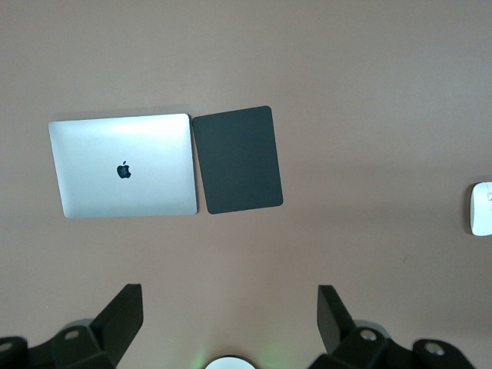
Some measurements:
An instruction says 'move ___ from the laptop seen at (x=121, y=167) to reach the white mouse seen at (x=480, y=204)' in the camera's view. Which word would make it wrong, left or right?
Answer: left
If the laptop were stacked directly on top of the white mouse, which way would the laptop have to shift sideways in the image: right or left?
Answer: right
